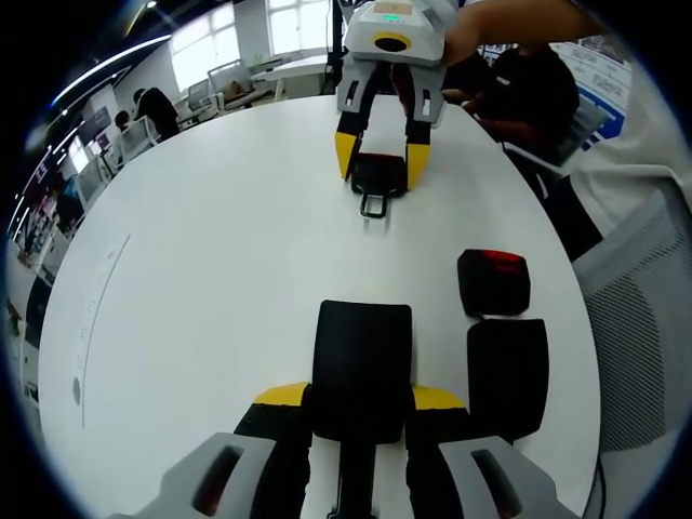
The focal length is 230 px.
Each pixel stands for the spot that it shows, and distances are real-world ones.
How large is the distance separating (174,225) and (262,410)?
235 mm

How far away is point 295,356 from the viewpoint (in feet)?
0.423

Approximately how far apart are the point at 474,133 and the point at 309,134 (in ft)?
0.903

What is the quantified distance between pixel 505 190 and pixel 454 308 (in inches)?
7.09

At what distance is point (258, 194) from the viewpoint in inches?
8.27

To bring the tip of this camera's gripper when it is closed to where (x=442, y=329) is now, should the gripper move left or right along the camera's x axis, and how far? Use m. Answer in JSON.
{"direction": "right", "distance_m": 0.052}

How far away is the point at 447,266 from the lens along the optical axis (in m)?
0.162

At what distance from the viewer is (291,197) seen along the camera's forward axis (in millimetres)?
205

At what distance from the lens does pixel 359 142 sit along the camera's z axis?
196 millimetres

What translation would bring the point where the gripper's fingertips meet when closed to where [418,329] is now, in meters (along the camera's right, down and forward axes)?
(0.036, -0.025, 0.022)

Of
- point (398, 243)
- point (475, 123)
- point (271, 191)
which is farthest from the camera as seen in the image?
point (475, 123)

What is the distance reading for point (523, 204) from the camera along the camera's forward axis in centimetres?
20.5

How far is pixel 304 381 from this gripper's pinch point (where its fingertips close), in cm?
3.4

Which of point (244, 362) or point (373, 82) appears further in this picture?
point (373, 82)

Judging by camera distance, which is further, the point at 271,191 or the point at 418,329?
the point at 271,191

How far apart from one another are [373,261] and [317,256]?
0.041m

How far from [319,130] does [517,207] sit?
28.8 centimetres

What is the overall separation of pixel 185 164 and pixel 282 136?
183 millimetres

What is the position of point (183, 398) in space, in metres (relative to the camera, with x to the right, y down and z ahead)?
(-0.118, 0.084, 0.106)

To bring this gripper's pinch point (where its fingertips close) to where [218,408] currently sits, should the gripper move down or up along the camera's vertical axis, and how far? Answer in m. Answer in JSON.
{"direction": "down", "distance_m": 0.025}

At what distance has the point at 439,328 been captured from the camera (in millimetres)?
137

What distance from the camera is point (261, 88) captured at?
162.0 centimetres

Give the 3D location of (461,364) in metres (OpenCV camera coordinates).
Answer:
(0.065, 0.056, 0.124)

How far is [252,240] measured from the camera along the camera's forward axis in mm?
177

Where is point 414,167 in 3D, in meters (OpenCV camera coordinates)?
(0.055, -0.100, 0.191)

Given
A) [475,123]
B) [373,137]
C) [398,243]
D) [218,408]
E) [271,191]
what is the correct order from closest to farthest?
[218,408] → [398,243] → [271,191] → [373,137] → [475,123]
